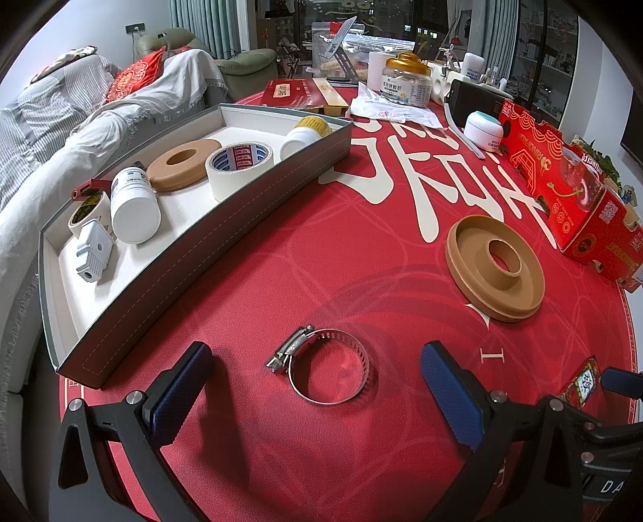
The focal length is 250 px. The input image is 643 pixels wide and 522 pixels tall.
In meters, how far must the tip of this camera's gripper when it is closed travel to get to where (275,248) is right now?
0.060

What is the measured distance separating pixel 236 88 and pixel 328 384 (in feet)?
5.811

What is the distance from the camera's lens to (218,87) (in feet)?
3.519

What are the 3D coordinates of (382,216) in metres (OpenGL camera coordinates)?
(0.048, 0.042, -0.170)

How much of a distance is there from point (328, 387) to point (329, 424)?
17 mm

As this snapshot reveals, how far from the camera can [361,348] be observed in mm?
113

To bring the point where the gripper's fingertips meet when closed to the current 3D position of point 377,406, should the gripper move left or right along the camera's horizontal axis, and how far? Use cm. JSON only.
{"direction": "right", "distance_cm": 2.8}

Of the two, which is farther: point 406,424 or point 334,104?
point 334,104

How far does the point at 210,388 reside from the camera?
102mm

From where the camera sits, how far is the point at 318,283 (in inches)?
5.40

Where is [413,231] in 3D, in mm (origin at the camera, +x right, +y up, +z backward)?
(69, 30, -162)

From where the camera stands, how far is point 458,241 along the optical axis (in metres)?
0.149

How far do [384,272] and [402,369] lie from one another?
5.8 centimetres

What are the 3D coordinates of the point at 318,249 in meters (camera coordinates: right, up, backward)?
(0.002, 0.016, -0.152)

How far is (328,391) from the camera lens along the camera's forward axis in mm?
103

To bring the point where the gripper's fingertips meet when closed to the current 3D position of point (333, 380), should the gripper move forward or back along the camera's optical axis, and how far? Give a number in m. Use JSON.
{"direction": "back", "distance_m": 0.025}

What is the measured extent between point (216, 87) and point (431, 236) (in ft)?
5.110

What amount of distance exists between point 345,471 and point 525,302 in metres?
0.149

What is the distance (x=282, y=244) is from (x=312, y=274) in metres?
0.030

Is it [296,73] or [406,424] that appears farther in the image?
[296,73]

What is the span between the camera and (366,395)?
3.99 inches

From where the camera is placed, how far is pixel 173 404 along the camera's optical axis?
70 mm

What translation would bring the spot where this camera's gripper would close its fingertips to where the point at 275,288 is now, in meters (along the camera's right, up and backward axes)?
(-0.022, 0.027, -0.005)

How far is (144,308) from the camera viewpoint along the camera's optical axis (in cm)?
10.8

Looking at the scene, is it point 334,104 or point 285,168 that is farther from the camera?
point 334,104

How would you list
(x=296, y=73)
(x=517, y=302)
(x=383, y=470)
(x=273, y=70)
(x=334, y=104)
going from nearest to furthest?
(x=383, y=470) → (x=517, y=302) → (x=334, y=104) → (x=273, y=70) → (x=296, y=73)

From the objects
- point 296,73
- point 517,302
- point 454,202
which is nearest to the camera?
point 517,302
